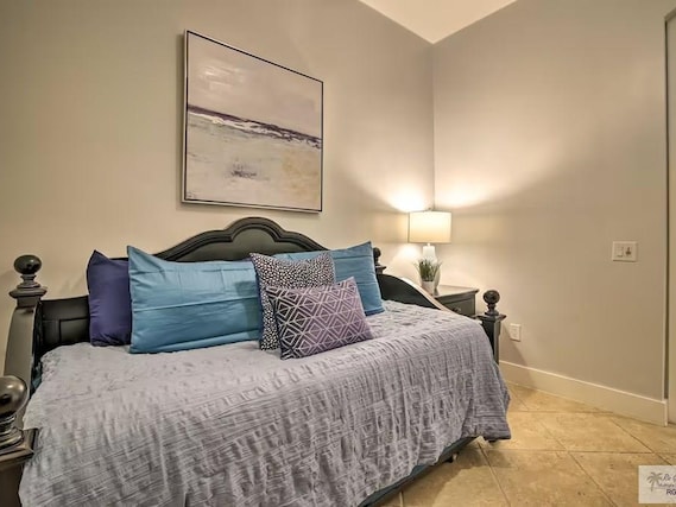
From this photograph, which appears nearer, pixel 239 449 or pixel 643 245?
pixel 239 449

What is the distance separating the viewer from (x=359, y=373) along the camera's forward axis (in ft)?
4.12

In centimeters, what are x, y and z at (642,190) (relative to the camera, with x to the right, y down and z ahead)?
(184, -38, 211)

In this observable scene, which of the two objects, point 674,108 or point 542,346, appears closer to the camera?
point 674,108

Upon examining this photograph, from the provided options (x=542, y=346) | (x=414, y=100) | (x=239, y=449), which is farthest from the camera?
(x=414, y=100)

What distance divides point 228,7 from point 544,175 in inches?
91.6

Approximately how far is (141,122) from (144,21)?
50cm

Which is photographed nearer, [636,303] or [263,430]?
[263,430]

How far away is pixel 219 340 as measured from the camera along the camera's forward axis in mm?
1519

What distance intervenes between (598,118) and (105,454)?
2967mm

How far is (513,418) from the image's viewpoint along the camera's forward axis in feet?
7.02

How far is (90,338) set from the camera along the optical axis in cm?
151

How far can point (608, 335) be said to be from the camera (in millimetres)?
2257

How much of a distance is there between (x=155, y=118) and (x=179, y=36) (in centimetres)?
47

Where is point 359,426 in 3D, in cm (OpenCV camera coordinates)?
(7, 59, 122)

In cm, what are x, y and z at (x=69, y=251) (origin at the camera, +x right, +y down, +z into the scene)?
(-120, -1, 162)

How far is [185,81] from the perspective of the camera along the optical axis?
1863 mm

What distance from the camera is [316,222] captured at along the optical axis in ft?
8.11

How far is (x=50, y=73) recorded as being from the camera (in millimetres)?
1569

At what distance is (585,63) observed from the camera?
234 cm

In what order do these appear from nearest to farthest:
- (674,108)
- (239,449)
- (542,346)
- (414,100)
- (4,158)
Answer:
1. (239,449)
2. (4,158)
3. (674,108)
4. (542,346)
5. (414,100)

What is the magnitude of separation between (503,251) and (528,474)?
1622 millimetres

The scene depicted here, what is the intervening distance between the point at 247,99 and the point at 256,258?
3.33 ft
